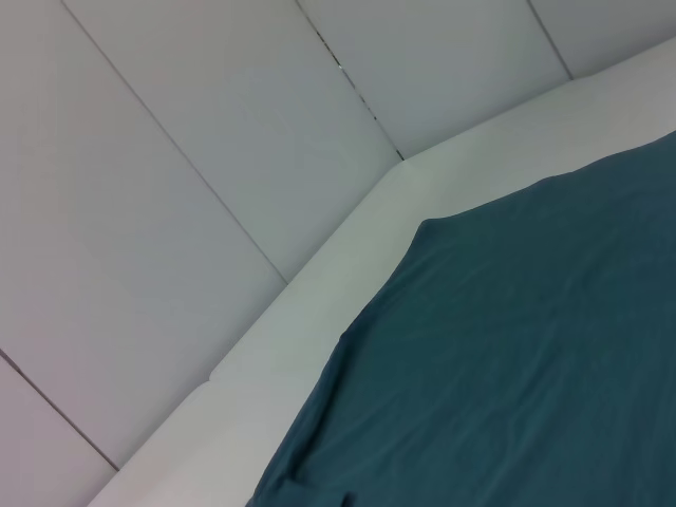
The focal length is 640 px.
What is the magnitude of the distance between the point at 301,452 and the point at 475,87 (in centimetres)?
73.5

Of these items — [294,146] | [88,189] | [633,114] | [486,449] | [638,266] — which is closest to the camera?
[486,449]

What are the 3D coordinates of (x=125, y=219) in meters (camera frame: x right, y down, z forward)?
(-0.314, -0.054, 0.924)

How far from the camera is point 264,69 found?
43.70 inches

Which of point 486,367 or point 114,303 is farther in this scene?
point 114,303

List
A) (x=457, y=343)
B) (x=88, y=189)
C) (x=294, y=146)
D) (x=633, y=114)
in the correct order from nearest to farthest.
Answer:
(x=457, y=343)
(x=633, y=114)
(x=88, y=189)
(x=294, y=146)

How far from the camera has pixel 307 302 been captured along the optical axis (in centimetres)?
90.6

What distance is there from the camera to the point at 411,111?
1.184 metres

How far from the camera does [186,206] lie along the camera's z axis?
987 mm

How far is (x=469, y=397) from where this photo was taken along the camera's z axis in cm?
47.1

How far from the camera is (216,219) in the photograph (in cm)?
101.6

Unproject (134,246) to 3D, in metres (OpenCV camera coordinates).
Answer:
(-0.302, -0.014, 0.927)

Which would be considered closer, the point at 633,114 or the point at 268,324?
the point at 633,114

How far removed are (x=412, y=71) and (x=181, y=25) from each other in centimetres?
39.3

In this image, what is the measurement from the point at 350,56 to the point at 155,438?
2.430 ft

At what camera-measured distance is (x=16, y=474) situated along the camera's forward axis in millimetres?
791

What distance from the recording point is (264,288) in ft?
3.450

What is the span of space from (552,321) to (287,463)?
0.796 feet

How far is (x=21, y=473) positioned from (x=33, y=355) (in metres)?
0.144

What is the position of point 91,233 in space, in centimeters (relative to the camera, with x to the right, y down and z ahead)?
(-34.9, -3.1, 89.2)

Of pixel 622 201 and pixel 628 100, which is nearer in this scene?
pixel 622 201

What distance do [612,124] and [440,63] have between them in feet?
1.347

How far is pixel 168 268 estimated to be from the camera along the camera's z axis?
3.128 feet
